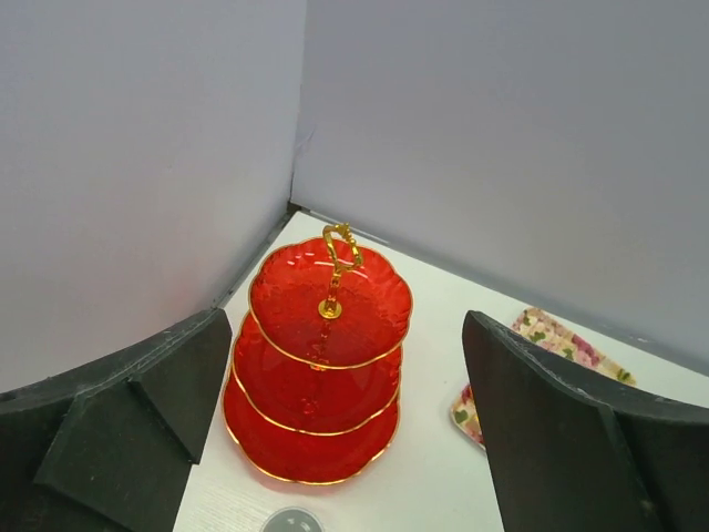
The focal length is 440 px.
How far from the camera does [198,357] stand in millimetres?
120

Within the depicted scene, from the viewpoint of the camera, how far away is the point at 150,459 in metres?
0.094

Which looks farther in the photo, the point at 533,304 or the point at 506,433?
the point at 533,304

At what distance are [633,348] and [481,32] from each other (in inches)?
23.98

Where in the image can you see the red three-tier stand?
(327, 371)

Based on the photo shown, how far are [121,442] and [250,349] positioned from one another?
0.419 metres

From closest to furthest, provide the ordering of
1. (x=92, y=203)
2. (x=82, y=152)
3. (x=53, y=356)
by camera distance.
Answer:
1. (x=82, y=152)
2. (x=92, y=203)
3. (x=53, y=356)

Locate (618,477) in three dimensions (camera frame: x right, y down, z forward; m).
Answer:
(0.037, 0.029, 0.060)

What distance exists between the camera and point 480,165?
670mm

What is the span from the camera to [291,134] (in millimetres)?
736

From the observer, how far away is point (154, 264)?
49.3cm

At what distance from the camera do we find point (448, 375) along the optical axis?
0.674 meters

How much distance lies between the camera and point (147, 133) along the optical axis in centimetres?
39.5

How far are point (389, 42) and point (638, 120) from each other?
0.339m

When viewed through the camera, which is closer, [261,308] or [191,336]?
[191,336]

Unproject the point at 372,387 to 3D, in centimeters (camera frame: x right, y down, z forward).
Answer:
(1.5, 13.4, 49.6)

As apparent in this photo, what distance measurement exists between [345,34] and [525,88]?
0.257 metres

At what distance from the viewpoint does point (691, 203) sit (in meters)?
0.593
